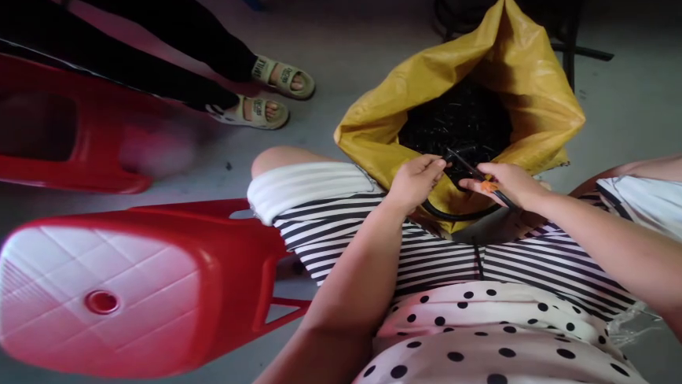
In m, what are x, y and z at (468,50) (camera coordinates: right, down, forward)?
(0.230, -0.355, 0.468)

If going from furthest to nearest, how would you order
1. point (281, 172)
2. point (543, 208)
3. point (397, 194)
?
point (281, 172) → point (397, 194) → point (543, 208)

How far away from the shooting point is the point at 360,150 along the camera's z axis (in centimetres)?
49.0

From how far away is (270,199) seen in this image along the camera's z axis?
0.43 meters

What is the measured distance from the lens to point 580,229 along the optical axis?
20.8cm

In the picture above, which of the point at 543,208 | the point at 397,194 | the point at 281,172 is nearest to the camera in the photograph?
the point at 543,208

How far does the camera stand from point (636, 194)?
0.631 ft

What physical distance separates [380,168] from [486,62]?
1.426ft

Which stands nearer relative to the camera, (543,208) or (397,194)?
(543,208)

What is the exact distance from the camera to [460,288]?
0.848ft

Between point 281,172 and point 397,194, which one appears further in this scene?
point 281,172

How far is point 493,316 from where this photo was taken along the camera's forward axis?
206 mm

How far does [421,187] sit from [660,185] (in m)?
0.30

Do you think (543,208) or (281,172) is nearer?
(543,208)

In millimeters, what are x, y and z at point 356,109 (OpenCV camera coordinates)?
(32, -185, 489)

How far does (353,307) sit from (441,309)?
103 millimetres

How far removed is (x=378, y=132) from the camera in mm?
548

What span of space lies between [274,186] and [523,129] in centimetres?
53.7

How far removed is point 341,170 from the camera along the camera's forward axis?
41.9 centimetres

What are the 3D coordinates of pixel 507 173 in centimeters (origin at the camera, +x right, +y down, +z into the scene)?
(21.3, -4.1, 29.3)

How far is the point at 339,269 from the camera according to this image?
31.9cm

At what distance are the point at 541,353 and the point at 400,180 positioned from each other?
0.30m

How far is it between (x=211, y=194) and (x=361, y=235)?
83.8cm
